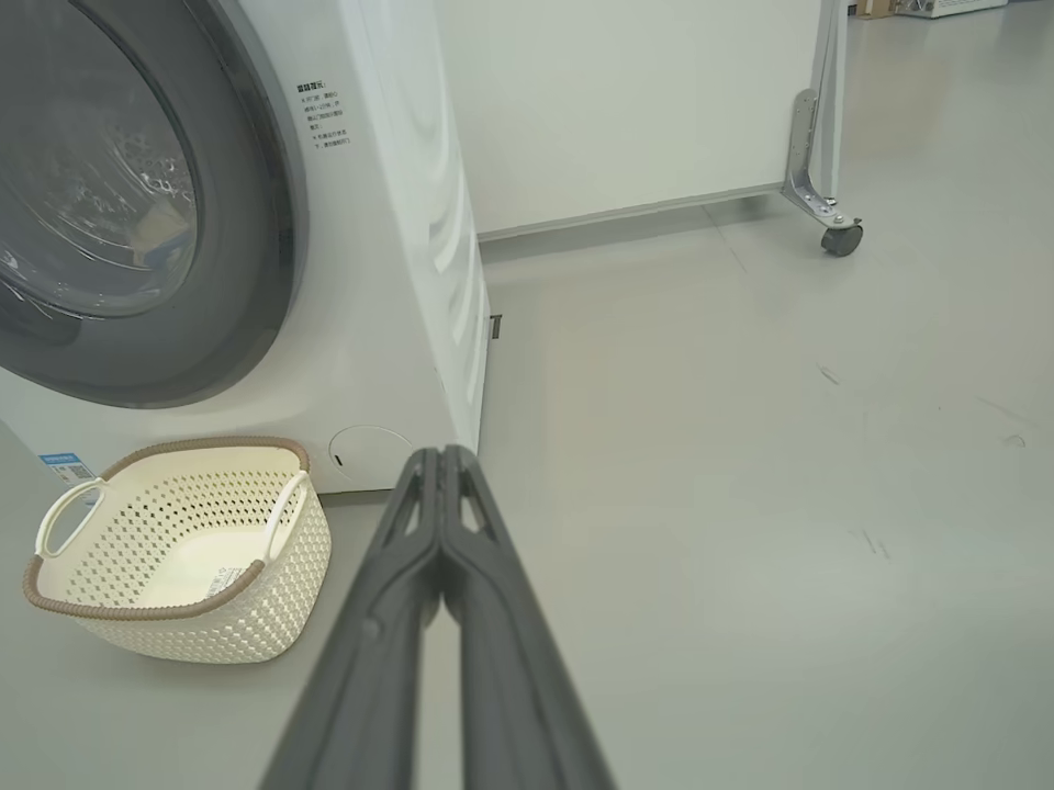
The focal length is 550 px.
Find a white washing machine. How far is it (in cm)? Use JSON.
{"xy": [288, 303], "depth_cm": 46.9}
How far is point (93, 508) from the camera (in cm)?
62.6
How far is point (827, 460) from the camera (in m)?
0.606
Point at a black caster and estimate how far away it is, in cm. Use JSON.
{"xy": [844, 237], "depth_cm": 90.8}
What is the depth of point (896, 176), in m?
1.099
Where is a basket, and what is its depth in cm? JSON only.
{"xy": [186, 572], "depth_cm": 68.0}
